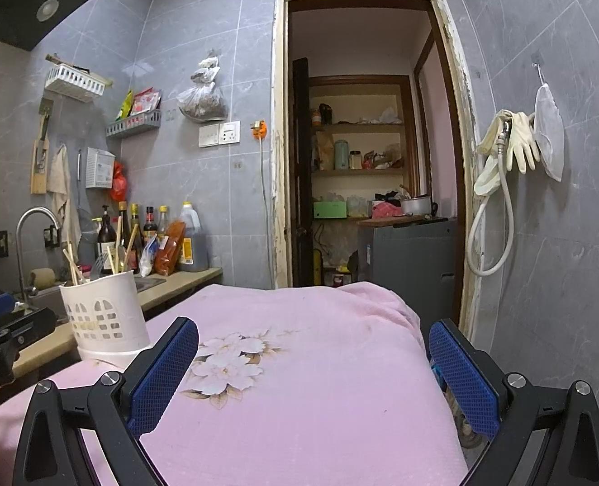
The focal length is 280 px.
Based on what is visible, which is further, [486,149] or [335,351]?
[486,149]

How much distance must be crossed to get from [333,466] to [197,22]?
1.51 metres

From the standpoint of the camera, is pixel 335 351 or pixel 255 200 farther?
pixel 255 200

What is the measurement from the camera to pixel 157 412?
71mm

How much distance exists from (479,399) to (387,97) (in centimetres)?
249.7

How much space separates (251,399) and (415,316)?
35.1 cm

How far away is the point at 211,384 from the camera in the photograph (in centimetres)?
28.8

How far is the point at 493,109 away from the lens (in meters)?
0.77

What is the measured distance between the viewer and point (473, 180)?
0.84 m

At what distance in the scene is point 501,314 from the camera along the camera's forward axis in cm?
81.4

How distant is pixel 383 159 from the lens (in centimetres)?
211.6

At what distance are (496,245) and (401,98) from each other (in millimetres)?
1663

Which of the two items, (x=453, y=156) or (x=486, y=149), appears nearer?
(x=486, y=149)

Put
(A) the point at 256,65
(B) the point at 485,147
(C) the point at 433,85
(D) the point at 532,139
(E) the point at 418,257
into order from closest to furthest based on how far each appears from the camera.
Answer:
(D) the point at 532,139 < (B) the point at 485,147 < (A) the point at 256,65 < (E) the point at 418,257 < (C) the point at 433,85

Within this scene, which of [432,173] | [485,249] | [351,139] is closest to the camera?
[485,249]

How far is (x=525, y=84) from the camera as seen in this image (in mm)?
538

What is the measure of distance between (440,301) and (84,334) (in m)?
1.40

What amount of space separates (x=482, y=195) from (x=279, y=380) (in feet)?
2.61

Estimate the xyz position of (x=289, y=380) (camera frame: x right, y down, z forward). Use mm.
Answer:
(-13, 166, 307)

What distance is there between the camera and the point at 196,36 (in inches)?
36.96

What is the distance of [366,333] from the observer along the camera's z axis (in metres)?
0.41

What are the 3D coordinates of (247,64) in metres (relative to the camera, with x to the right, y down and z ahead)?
(-0.213, -0.700, 0.922)

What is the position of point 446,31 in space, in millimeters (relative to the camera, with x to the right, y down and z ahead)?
(602, -879, 783)
